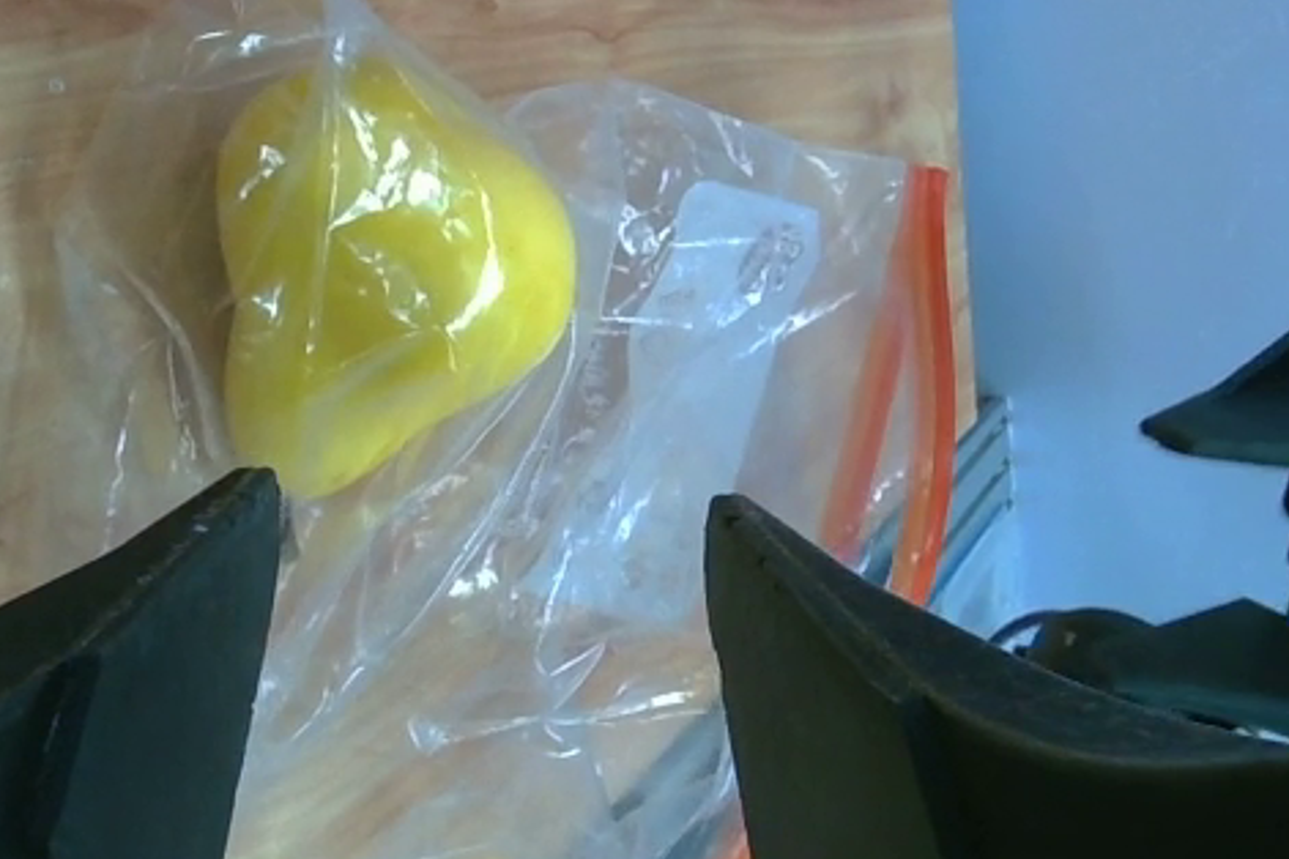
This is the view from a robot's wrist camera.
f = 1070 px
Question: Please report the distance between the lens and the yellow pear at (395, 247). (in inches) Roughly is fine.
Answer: 8 in

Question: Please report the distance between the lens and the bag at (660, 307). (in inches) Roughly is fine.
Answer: 12 in

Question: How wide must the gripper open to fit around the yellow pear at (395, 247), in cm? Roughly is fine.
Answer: 7 cm

